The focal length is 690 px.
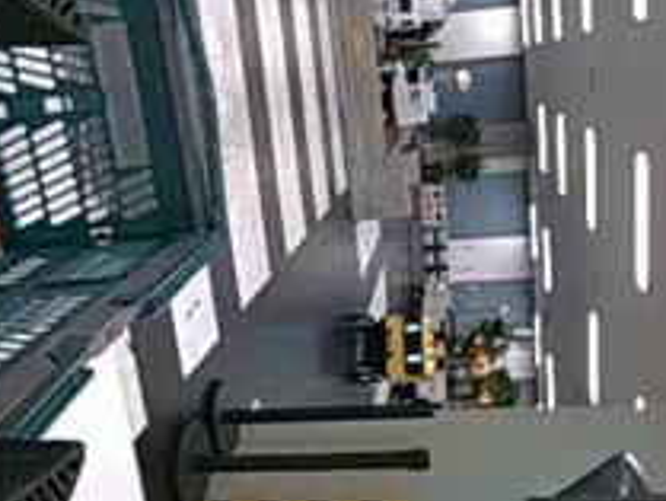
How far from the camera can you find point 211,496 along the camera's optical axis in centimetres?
263.6

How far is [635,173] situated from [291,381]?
393.9 cm

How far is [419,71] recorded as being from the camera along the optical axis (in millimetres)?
9012

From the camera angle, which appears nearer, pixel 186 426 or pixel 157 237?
pixel 157 237

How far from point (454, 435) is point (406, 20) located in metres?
6.774

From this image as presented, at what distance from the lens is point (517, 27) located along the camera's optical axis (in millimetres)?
12357

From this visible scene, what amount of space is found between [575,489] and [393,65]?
7.632 m

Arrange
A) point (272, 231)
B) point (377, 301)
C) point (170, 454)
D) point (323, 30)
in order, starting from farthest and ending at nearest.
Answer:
1. point (377, 301)
2. point (323, 30)
3. point (272, 231)
4. point (170, 454)

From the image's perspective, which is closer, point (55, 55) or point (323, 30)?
point (55, 55)

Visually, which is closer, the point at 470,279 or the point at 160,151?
the point at 160,151

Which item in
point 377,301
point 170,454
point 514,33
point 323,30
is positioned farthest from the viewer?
point 514,33

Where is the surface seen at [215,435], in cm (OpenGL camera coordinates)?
(-47.6, -74.7, -280.8)

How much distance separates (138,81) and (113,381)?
0.983ft

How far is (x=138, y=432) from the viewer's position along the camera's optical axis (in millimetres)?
2227

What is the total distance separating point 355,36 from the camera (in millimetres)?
6909

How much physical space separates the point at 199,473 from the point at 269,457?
296 mm

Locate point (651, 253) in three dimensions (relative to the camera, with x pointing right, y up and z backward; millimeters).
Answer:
(2786, -28, -5988)

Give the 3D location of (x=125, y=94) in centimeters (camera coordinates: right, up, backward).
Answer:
(-12.9, 9.7, -43.1)

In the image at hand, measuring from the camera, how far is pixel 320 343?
4983mm

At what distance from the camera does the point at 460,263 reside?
43.914ft

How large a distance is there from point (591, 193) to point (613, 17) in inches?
88.52

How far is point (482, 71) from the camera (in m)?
12.594

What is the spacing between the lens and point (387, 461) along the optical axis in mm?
2388
